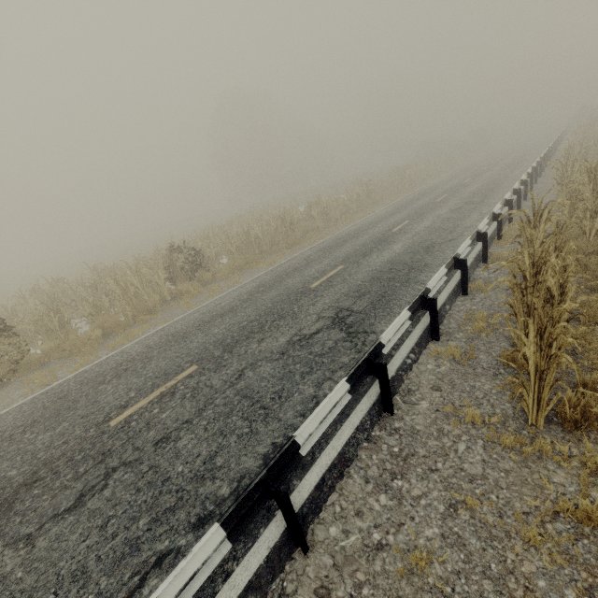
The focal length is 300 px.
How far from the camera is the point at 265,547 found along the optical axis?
2.98m

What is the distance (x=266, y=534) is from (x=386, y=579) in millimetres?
1187

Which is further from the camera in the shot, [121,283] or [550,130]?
[550,130]

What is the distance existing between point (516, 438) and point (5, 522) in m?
6.44

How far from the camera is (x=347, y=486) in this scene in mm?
3461

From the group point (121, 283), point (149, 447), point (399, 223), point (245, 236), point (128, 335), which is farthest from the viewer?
point (245, 236)

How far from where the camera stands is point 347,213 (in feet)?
70.8

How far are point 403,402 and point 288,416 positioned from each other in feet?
5.61

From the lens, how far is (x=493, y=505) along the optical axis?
2.95 m

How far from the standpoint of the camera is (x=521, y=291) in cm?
443

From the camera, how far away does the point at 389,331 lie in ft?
15.3

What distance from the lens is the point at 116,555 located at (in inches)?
125

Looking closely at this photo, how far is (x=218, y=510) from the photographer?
3.39 meters

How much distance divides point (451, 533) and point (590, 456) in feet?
5.59

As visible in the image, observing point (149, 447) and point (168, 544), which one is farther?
point (149, 447)

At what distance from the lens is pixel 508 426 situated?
371 centimetres

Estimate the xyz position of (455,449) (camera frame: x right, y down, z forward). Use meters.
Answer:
(1.88, 1.81, 3.60)

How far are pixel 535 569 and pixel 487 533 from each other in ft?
1.23

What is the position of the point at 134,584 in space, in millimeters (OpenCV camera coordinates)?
(-1603, 2775, 2906)

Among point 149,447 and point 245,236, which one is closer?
point 149,447

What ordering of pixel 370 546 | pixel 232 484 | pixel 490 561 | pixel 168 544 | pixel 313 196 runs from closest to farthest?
pixel 490 561 → pixel 370 546 → pixel 168 544 → pixel 232 484 → pixel 313 196
